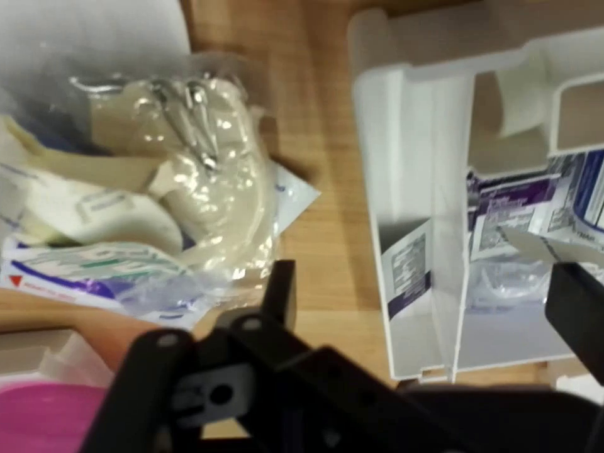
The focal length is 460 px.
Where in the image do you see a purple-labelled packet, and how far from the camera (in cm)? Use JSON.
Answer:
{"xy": [518, 202], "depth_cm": 18.9}

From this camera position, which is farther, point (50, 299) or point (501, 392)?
point (50, 299)

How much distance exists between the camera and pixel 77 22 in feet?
0.47

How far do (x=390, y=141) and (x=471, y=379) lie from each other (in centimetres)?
27.1

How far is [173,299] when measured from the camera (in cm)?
24.6

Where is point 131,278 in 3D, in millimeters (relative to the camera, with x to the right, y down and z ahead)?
(-75, 23, 213)

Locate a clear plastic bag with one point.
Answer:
(212, 207)

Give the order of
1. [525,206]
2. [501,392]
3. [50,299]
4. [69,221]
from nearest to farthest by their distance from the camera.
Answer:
[501,392] < [69,221] < [525,206] < [50,299]

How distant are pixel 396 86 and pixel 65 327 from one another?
23.7 cm

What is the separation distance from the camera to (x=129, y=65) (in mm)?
155

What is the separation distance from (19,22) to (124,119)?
0.04 m

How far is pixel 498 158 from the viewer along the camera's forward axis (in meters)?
0.14

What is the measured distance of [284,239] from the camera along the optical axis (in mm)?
232

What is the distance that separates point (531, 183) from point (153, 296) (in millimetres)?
184

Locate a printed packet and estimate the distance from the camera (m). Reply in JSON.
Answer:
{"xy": [74, 277], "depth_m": 0.205}

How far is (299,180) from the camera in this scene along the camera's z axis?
19.0 cm

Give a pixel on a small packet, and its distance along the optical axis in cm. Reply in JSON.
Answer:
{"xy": [409, 270], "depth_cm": 23.1}

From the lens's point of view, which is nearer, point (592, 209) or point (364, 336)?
point (592, 209)

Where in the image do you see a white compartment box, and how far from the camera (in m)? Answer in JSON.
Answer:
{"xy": [401, 144], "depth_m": 0.182}

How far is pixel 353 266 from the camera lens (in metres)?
0.25

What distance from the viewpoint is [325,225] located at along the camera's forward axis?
22.5 centimetres

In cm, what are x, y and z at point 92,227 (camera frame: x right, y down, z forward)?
(-7.4, 0.0, 17.0)
